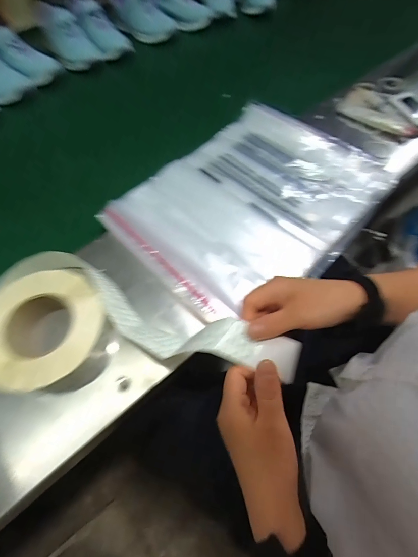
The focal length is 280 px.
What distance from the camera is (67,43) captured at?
739 mm

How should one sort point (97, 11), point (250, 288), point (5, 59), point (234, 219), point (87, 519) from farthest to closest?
point (87, 519)
point (97, 11)
point (5, 59)
point (234, 219)
point (250, 288)

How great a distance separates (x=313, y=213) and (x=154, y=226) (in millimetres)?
259

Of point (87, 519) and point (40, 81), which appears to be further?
point (87, 519)

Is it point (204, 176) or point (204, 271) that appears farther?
point (204, 176)

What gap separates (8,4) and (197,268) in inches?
41.02

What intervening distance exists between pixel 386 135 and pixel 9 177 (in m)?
0.89

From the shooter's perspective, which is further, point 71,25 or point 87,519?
point 87,519

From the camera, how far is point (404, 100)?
59.1 cm

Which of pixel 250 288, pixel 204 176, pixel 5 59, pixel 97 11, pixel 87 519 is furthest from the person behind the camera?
pixel 87 519

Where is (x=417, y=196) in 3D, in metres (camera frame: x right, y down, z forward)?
(1.151, -0.455, 1.564)

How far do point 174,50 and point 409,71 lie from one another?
0.62 metres

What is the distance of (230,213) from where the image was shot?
1.503 ft

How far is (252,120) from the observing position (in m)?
0.57

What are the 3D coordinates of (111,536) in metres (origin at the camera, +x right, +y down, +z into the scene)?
(-0.277, 0.731, 0.803)

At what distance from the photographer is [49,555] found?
2.567 feet

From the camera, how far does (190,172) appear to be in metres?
0.51

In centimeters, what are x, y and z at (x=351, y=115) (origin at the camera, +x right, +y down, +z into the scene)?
(29.7, -34.0, 59.0)

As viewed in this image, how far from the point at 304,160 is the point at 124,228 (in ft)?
1.11

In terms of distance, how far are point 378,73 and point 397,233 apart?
24.97 inches

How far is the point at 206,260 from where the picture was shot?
42.0 cm

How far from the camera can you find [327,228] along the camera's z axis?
45.0 centimetres

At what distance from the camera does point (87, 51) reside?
0.75 metres
